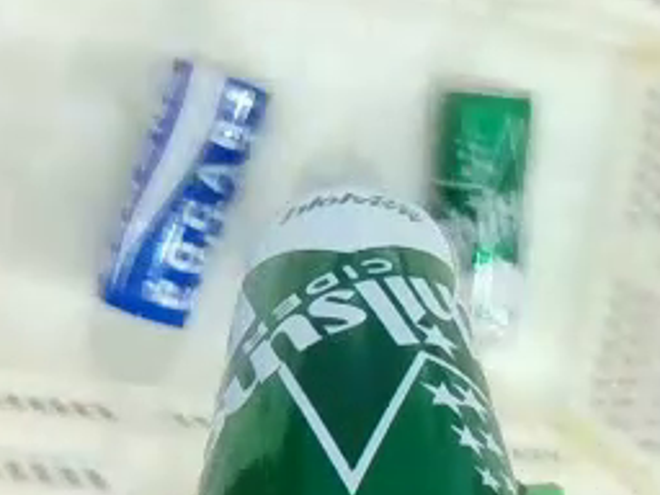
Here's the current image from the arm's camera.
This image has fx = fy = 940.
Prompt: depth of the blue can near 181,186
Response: Maybe 44.5 cm.

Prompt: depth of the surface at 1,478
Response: Maybe 35.2 cm.

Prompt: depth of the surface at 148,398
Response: Maybe 50.5 cm.

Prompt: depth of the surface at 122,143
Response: Maybe 48.8 cm.

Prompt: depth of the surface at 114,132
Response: Maybe 48.6 cm.

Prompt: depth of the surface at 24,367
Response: Maybe 49.1 cm.

